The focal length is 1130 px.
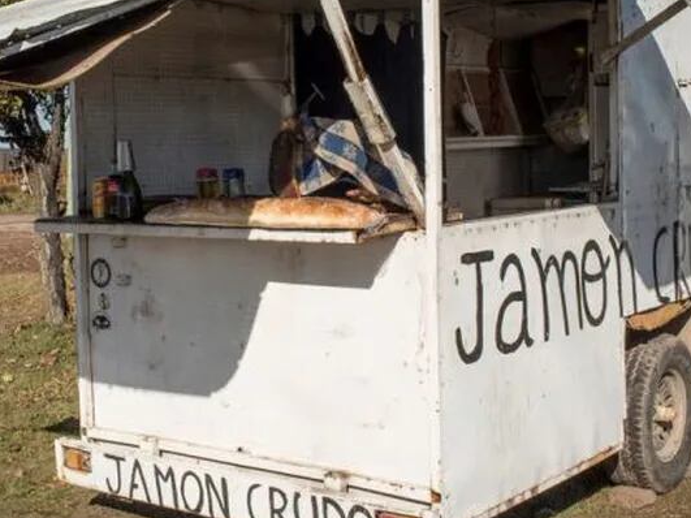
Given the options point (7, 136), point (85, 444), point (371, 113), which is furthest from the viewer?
point (7, 136)

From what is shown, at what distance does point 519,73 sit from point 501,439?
125 inches

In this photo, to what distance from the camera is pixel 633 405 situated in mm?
5692

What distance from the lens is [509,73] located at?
703 centimetres

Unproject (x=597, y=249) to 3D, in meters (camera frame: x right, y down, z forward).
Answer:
(1.15, -0.05, 5.32)

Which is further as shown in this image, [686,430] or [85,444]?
[686,430]

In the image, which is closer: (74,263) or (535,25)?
(74,263)

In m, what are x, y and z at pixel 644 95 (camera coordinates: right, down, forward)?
(1.52, -0.84, 5.91)

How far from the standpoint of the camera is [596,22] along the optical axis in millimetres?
5893

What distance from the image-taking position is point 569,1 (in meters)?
6.27

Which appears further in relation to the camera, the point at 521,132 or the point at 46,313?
the point at 46,313

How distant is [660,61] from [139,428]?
3315 mm

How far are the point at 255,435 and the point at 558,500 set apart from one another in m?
1.93

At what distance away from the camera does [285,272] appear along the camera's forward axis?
460cm

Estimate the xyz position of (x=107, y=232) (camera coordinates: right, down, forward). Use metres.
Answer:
(-1.04, -0.12, 4.86)

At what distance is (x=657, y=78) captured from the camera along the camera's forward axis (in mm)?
6067

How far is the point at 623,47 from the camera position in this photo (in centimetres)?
554

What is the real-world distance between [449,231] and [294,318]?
77 centimetres

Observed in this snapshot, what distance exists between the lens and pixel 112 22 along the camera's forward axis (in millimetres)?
3755

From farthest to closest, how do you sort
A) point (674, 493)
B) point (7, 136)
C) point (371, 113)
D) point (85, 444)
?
point (7, 136) → point (674, 493) → point (85, 444) → point (371, 113)

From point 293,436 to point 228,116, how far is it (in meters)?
2.00

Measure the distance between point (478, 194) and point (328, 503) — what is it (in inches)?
104

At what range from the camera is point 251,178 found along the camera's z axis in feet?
20.0
